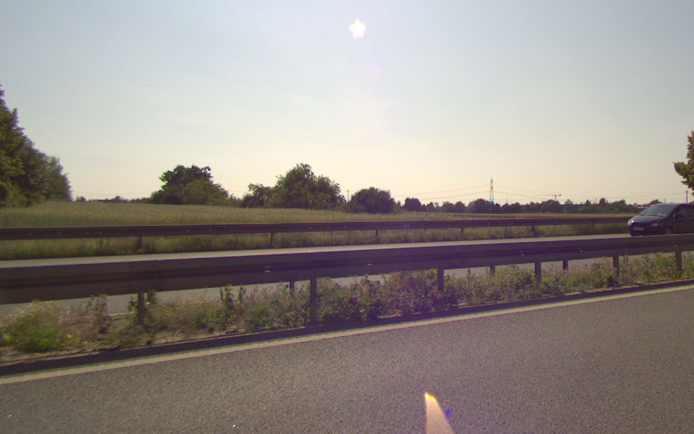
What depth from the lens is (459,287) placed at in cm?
776

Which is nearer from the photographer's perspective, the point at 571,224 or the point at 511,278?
the point at 511,278

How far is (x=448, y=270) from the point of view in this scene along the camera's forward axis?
29.0 feet

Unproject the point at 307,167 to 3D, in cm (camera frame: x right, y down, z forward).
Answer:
(-438, -541, 5763)

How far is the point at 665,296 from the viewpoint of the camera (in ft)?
22.7

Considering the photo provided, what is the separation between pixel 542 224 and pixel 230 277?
20222 mm

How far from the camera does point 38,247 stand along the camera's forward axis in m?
14.7

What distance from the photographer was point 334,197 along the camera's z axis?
57.0 metres

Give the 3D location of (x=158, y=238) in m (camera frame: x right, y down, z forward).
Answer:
(-5.76, 0.61, 16.38)

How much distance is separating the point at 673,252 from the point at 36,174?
57430 millimetres

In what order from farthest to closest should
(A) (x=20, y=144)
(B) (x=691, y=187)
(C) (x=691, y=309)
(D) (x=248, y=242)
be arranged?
(B) (x=691, y=187) > (A) (x=20, y=144) > (D) (x=248, y=242) > (C) (x=691, y=309)

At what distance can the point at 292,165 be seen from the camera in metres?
67.1

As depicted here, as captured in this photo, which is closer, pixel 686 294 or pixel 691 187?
pixel 686 294

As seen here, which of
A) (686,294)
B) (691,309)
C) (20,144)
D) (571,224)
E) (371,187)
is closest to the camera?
(691,309)

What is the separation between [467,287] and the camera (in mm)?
7264

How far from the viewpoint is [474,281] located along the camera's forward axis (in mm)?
7714

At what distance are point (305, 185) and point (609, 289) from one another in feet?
151

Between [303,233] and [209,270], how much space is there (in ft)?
40.2

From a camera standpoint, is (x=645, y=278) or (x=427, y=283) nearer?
(x=427, y=283)

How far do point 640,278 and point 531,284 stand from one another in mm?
2530

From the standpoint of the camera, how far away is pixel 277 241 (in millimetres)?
17286

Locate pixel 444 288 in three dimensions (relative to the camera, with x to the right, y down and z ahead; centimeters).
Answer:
(151, 105, 776)

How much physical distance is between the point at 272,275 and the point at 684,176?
136ft
